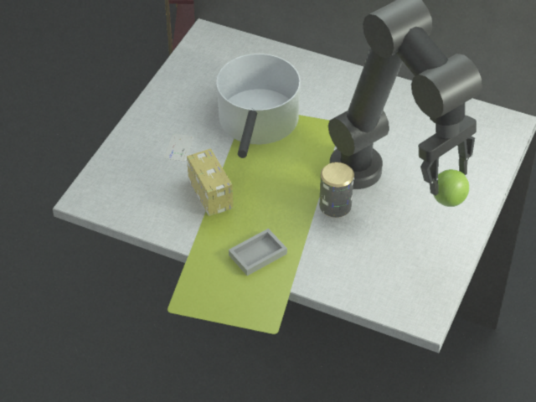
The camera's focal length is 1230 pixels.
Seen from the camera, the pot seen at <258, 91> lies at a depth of 3.0m.
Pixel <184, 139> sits 2.9m from the camera.
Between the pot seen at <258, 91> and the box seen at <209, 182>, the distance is 0.4m.
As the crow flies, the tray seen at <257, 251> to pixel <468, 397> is 1.1m.
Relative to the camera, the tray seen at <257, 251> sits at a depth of 2.7m.
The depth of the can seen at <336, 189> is 2.7m.
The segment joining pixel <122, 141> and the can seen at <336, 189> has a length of 0.6m.
